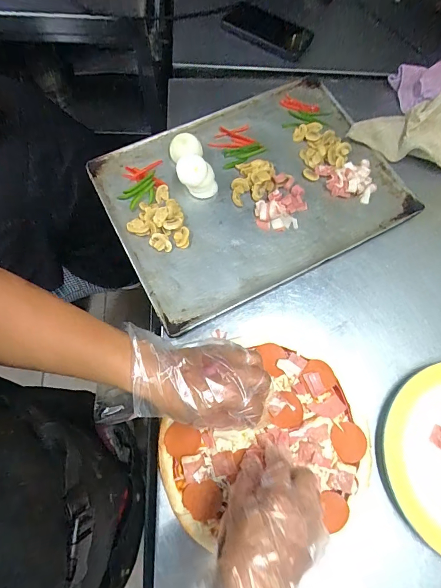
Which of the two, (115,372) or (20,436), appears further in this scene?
(115,372)

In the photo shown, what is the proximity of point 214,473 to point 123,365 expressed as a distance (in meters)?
0.191

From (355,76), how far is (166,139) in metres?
0.405

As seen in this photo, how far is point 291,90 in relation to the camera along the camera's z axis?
2.198 feet

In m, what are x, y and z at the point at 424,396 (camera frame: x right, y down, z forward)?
(0.274, 0.137, 0.474)

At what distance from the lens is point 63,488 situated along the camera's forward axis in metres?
0.289

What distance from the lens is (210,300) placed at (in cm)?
50.6

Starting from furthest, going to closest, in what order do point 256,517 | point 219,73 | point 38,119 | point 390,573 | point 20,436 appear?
point 38,119
point 219,73
point 390,573
point 256,517
point 20,436

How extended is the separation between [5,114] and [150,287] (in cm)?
83.2

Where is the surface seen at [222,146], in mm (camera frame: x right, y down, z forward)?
(4, -258, 616)

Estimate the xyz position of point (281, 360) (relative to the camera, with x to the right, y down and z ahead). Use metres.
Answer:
(0.082, 0.088, 0.468)

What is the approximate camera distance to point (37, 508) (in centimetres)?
25.3

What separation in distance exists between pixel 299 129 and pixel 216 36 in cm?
39.2

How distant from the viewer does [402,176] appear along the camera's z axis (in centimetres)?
60.4

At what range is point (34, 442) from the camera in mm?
277

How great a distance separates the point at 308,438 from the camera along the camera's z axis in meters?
0.438

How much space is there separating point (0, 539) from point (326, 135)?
66.5 centimetres

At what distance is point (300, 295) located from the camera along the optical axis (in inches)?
20.74

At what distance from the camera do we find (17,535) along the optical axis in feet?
0.749

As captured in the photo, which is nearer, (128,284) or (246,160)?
(246,160)

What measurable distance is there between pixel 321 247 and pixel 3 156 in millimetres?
1030

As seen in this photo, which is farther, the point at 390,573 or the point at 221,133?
the point at 221,133

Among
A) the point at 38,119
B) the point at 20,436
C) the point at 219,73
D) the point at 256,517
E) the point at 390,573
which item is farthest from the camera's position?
the point at 38,119
